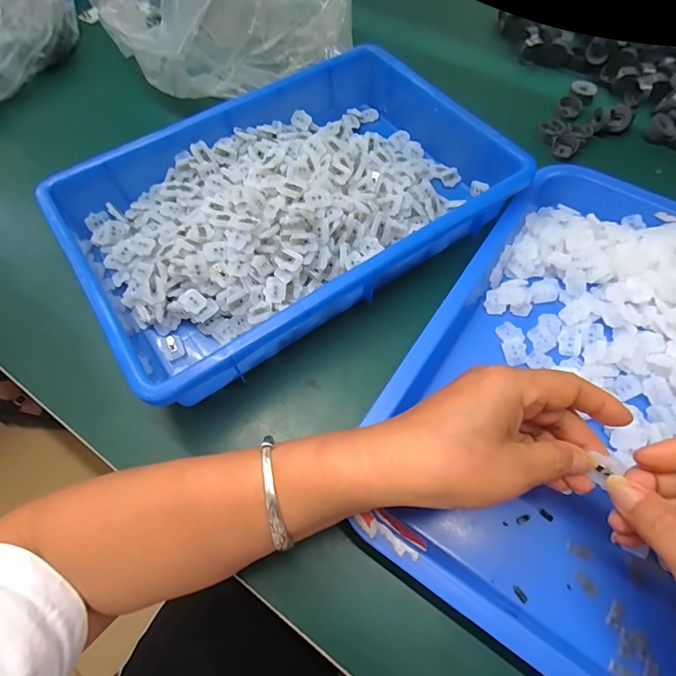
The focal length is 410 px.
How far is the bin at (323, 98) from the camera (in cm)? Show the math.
Edge pixels: (119, 365), (530, 155)
Real size ~ 42.1 cm
Apparent size = sqrt((530 - 119)**2 + (365 - 155)**2) = 462 px
Depth = focal length * real size / apparent size = 410 * 42.1 / 462 = 37.4 cm
